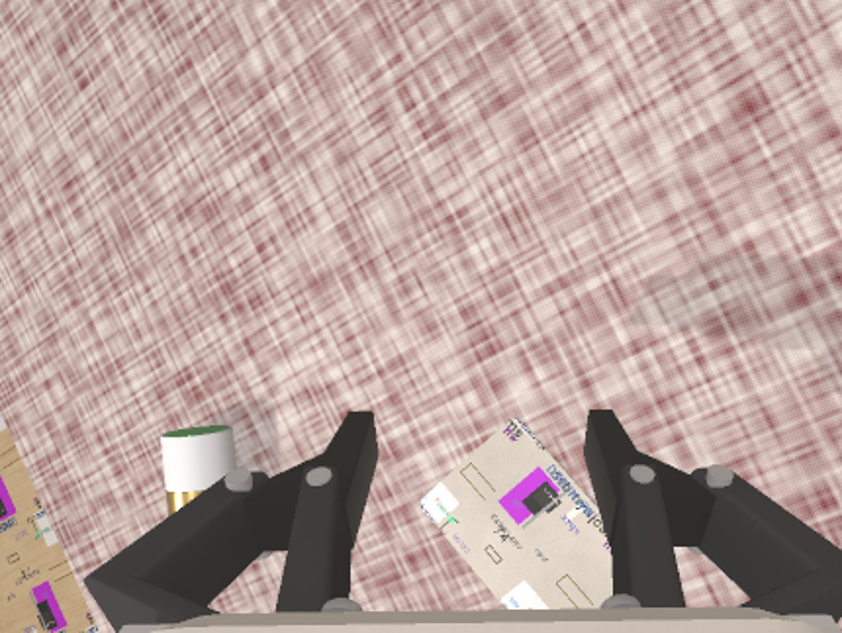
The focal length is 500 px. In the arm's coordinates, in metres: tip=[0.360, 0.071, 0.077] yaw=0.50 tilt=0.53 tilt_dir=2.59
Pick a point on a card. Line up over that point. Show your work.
Card: pixel (523, 526)
Spot straight below the gripper: (529, 398)
Error right in the picture: about -0.001 m
Error up in the picture: about -0.048 m
Picture right, in the arm's axes = (cos(yaw), sin(yaw)) = (cos(0.50), sin(0.50)) = (0.878, 0.479)
Picture up, in the arm's axes = (-sin(yaw), cos(yaw)) = (-0.479, 0.878)
Move = error right * picture right + error up * picture up = -0.001 * (0.878, 0.479) + (-0.048) * (-0.479, 0.878) = (0.022, -0.043) m
New position = tip + move = (0.360, 0.071) + (0.022, -0.043) = (0.382, 0.028) m
Length of the move = sqrt(0.022^2 + (-0.043)^2) = 0.048 m
Lined up already (within 0.02 m)? 0.048 >= 0.02, so no
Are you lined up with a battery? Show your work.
Battery: pixel (194, 461)
Spot straight below the gripper: (529, 398)
Error right in the picture: about -0.129 m
Error up in the picture: about -0.027 m
Picture right, in the arm's axes = (cos(yaw), sin(yaw)) = (cos(0.50), sin(0.50)) = (0.878, 0.479)
Picture up, in the arm's axes = (-sin(yaw), cos(yaw)) = (-0.479, 0.878)
Move = error right * picture right + error up * picture up = -0.129 * (0.878, 0.479) + (-0.027) * (-0.479, 0.878) = (-0.100, -0.085) m
New position = tip + move = (0.360, 0.071) + (-0.100, -0.085) = (0.260, -0.014) m
Length of the move = sqrt((-0.100)^2 + (-0.085)^2) = 0.131 m
Lined up (within 0.02 m)? 0.131 >= 0.02, so no
